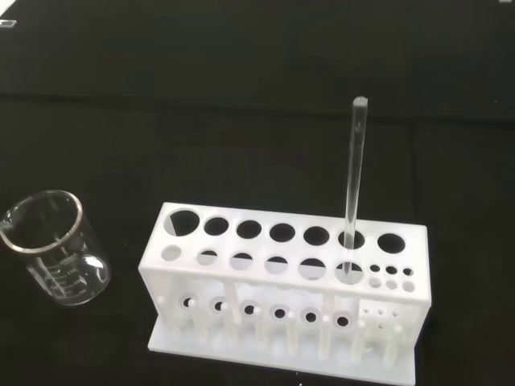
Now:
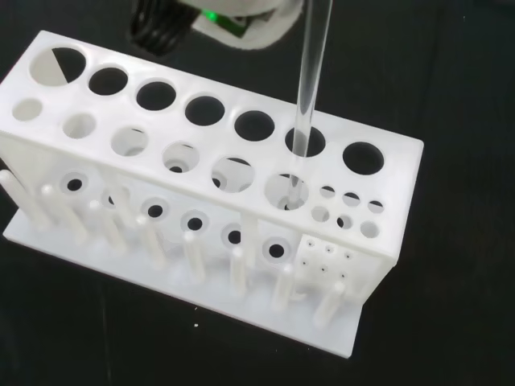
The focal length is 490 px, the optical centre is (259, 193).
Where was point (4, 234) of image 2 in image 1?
[148, 347]
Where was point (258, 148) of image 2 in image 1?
[323, 249]
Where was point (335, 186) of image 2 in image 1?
[378, 264]
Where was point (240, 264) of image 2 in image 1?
[327, 329]
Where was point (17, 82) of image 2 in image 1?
[159, 237]
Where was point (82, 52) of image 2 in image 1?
[194, 211]
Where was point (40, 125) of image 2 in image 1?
[183, 261]
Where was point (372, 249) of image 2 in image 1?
[413, 298]
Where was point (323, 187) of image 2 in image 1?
[371, 266]
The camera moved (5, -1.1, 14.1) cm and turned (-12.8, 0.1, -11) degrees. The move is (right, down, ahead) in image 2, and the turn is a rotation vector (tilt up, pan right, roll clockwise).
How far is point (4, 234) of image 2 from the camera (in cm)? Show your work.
Same point in image 1: (148, 347)
Lens distortion: small
Without the rotation = (148, 347) rotated by (12.8, -0.1, 11) degrees = (135, 211)
Shift in x = 135 - 4 = 131 px
Pixels from centre = 135 - 259 = -124 px
Depth = (focal length · move right - pixels from centre · move ahead) / shift = (490 · 5 - (-124) · 14.1) / 131 = (2450 - (-1748.4)) / 131 = 4198.4 / 131 = 32.0 cm
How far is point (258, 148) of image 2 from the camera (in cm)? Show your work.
Same point in image 1: (323, 249)
Lens distortion: small
Without the rotation = (323, 249) rotated by (12.8, -0.1, 11) degrees = (321, 151)
Shift in x = 321 - 258 = 63 px
Pixels from centre = 321 - 259 = 62 px
Depth = (focal length · move right - pixels from centre · move ahead) / shift = (490 · 5 - 62 · 14.1) / 63 = (2450 - 874.2) / 63 = 1575.8 / 63 = 25.0 cm
